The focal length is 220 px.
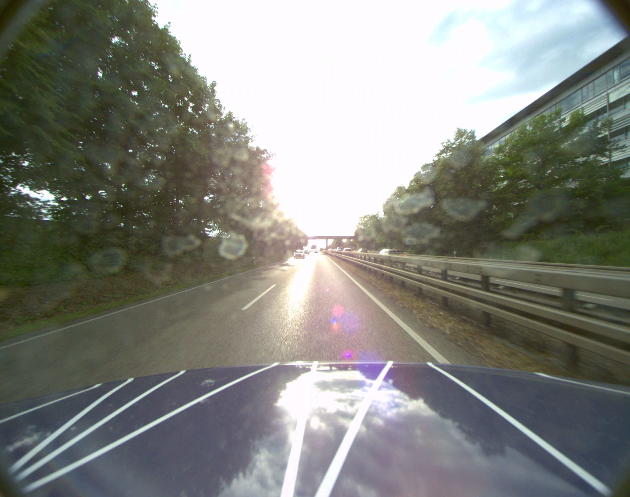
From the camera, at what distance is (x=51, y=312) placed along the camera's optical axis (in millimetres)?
7326

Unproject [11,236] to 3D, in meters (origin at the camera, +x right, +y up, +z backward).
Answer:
(-10.95, 0.52, -7.96)

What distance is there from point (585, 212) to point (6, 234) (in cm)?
3832

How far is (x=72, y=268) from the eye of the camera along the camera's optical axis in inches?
379

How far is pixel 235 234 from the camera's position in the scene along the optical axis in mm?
30228

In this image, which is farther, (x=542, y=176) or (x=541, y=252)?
(x=542, y=176)

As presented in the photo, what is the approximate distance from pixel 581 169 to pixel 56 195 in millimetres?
37449

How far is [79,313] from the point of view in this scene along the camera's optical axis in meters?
7.81

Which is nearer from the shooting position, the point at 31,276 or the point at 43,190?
the point at 31,276

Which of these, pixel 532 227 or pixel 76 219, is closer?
pixel 76 219

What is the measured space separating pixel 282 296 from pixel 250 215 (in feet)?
84.0

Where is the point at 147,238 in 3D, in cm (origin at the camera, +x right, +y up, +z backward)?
(-1101, 84, -1442)

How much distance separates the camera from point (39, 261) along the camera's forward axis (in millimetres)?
8720

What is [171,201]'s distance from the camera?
1991 centimetres

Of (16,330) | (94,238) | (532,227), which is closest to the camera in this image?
(16,330)

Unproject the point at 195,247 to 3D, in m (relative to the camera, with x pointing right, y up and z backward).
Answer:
(-10.36, 0.26, -18.99)

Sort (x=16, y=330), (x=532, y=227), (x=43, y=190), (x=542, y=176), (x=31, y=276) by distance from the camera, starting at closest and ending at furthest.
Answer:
1. (x=16, y=330)
2. (x=31, y=276)
3. (x=43, y=190)
4. (x=542, y=176)
5. (x=532, y=227)

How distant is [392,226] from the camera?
4485 cm

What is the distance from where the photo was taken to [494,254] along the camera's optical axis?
21697 millimetres

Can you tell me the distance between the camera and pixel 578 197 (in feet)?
64.0

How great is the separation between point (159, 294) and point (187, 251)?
8.71m

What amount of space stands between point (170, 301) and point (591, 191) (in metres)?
30.9

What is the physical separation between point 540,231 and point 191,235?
3449 centimetres
